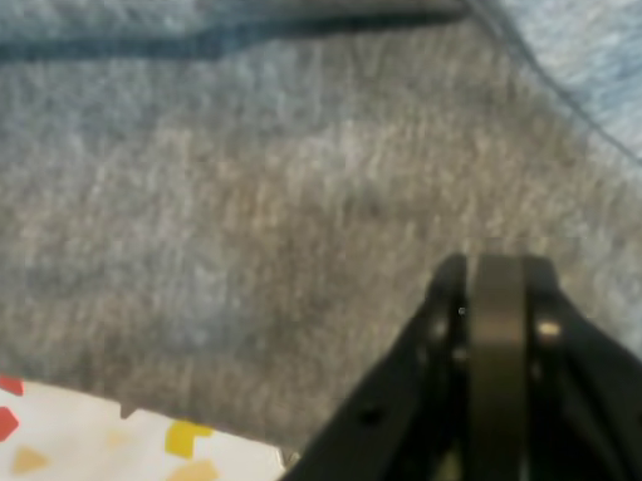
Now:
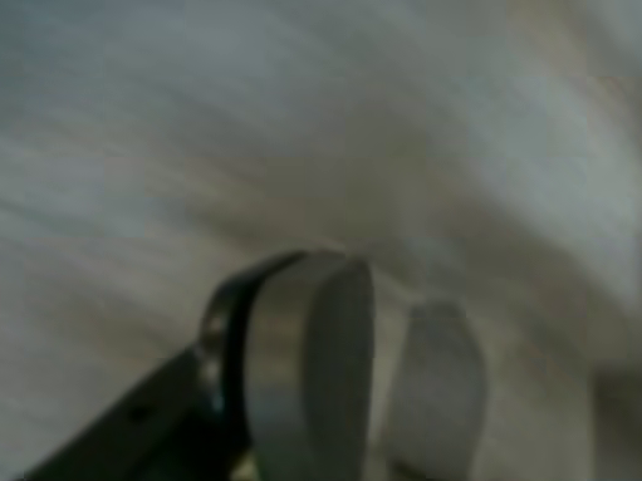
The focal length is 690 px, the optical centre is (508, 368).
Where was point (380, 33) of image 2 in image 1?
out of view
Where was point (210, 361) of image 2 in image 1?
on the gripper
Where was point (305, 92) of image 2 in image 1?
out of view
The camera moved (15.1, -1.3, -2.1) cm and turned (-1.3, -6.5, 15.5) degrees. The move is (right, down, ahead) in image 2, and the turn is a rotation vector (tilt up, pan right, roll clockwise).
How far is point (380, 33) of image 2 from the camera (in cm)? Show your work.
In image 1: out of view, so can't triangulate
Depth by eye ≈ 14.2 cm
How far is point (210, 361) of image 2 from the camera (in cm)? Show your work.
In image 1: it moves with the camera, so can't triangulate
Depth by eye ≈ 8.1 cm
